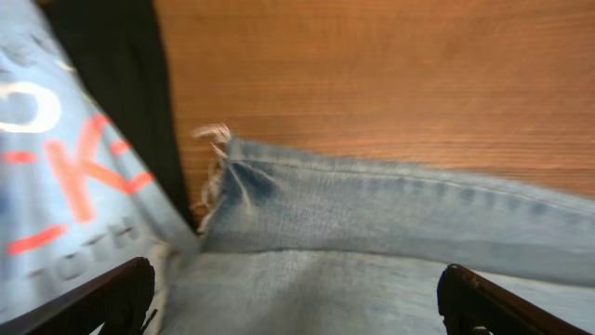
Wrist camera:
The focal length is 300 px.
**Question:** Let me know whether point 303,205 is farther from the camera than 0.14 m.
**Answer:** yep

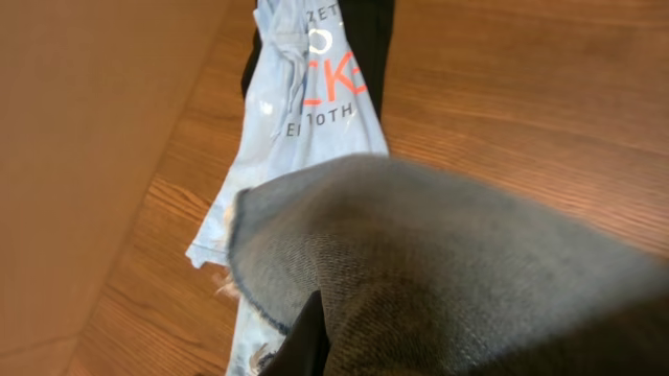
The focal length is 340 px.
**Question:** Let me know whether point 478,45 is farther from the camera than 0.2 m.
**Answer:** yep

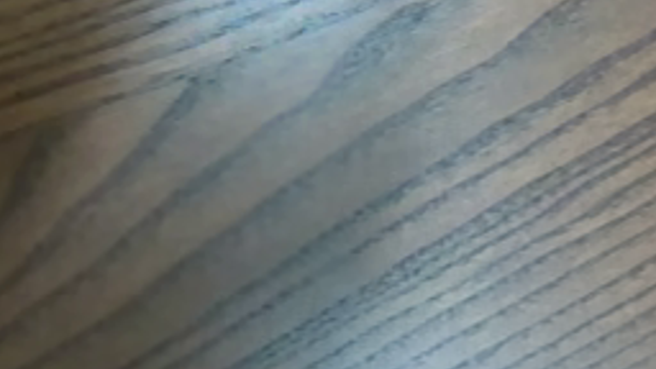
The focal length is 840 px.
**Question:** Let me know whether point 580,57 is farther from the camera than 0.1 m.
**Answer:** yep

